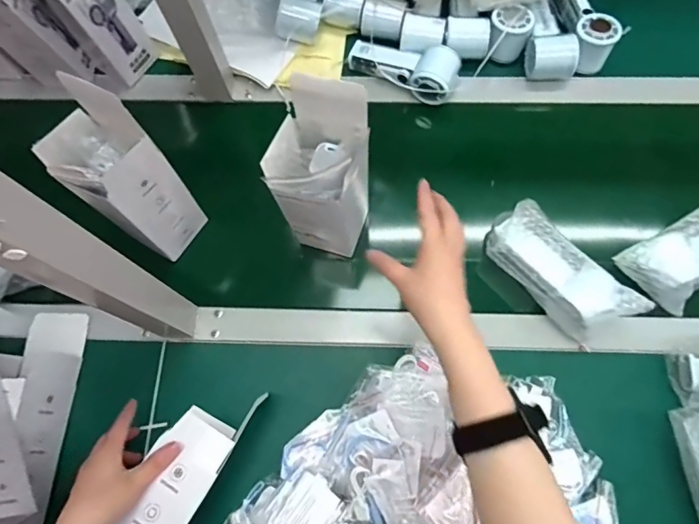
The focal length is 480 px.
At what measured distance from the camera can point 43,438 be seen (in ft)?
1.73

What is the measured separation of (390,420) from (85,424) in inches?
13.49

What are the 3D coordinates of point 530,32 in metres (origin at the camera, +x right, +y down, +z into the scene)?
(0.248, -0.314, 0.643)

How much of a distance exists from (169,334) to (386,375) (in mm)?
272

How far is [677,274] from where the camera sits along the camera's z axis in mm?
525

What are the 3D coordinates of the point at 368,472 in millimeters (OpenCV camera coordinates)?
(20, 214, 496)

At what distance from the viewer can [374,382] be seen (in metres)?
0.53

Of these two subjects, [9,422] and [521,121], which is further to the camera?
[521,121]

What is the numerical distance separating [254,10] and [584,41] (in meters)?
0.45

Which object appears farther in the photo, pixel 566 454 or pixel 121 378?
pixel 121 378

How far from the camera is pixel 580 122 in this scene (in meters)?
0.73

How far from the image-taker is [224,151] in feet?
2.96

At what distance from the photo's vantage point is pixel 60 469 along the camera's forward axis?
1.744 ft

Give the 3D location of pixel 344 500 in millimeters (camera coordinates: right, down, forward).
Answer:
(-5, 249, 510)

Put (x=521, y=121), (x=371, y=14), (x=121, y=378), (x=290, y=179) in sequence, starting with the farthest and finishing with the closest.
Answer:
(x=521, y=121) > (x=371, y=14) > (x=121, y=378) > (x=290, y=179)

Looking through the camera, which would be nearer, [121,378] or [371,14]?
[121,378]

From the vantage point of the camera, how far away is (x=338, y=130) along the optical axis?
47.4cm

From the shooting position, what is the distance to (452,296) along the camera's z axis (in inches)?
15.92

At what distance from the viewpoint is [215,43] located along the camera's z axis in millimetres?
623

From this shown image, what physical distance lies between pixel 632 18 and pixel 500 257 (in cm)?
57.8

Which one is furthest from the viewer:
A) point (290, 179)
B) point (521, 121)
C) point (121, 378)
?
point (521, 121)

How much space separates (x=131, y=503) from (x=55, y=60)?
561mm

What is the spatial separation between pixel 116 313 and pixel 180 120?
0.37 meters
